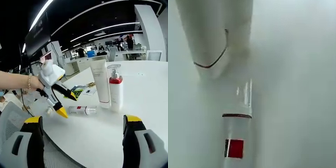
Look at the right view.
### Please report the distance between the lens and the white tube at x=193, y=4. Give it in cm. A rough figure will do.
10cm.

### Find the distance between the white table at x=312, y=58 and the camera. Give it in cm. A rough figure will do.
23cm.

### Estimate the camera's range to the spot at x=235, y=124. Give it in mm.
137mm.

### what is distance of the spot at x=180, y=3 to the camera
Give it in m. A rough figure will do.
0.10m.

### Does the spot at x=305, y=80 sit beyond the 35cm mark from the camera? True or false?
False.

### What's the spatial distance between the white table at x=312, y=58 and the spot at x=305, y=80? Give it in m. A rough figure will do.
0.05m.

